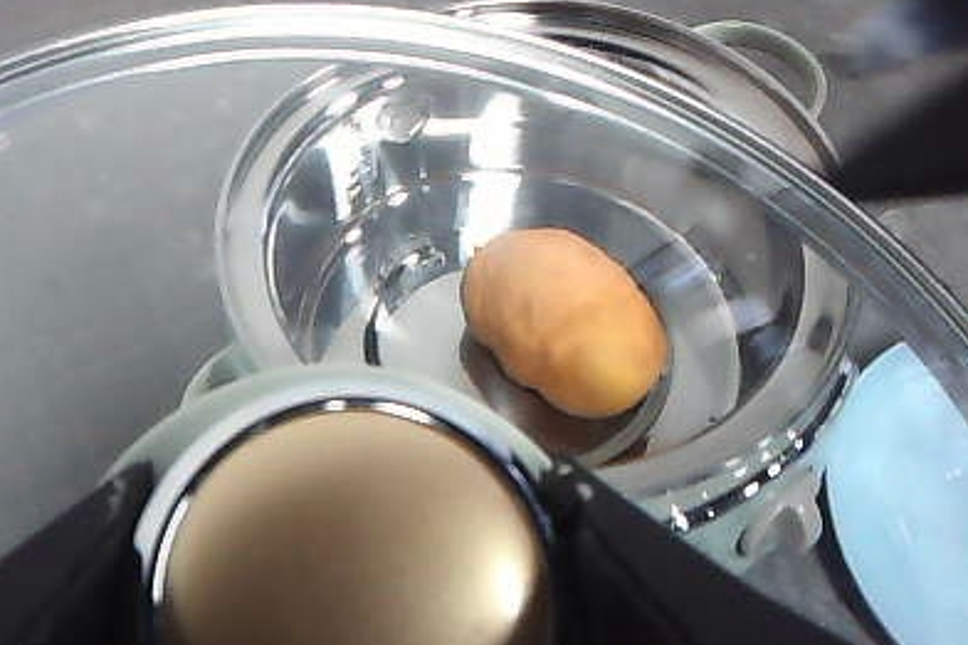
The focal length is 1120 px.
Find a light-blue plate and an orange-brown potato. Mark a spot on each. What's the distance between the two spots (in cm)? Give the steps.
Light-blue plate: at (932, 532), depth: about 47.4 cm
Orange-brown potato: at (554, 305), depth: about 44.1 cm
Gap in the image plane: about 19.1 cm
Depth gap = 47.4 - 44.1 = 3.3 cm
Total distance = sqrt(gap in the image plane^2 + depth gap^2) = sqrt(19.1^2 + 3.3^2) = 19.4 cm
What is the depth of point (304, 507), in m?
0.106
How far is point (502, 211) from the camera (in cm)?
47.1
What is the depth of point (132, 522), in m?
0.114
